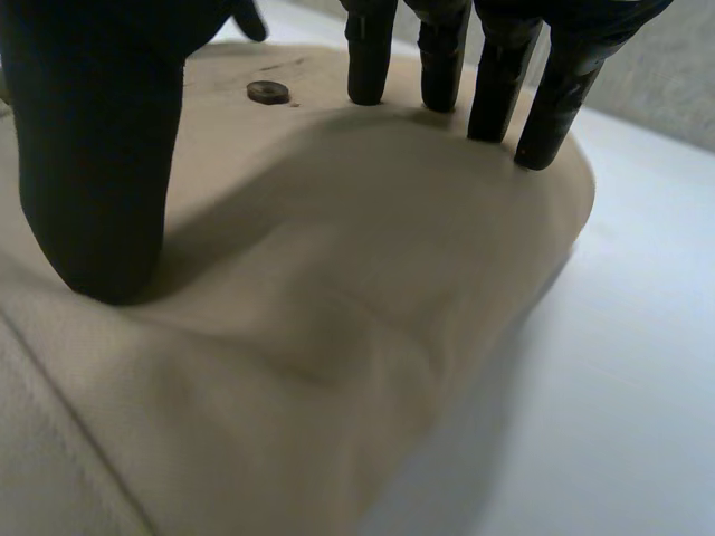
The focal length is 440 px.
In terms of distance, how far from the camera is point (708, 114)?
1.560 feet

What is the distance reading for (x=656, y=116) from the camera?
19.94 inches

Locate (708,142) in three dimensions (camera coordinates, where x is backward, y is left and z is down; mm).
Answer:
(-484, -394, -136)

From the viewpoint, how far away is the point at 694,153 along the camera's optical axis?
470 millimetres

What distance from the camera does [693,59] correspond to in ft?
1.536

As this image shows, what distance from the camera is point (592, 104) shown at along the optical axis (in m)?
0.544

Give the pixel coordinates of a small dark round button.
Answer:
(267, 93)

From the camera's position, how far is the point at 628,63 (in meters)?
0.505

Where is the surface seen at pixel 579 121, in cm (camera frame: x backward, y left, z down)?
(-50.0, -25.8, -16.4)

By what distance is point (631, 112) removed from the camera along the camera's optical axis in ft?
1.707

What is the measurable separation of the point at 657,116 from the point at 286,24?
53.4 cm

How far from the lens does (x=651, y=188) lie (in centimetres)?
40.4
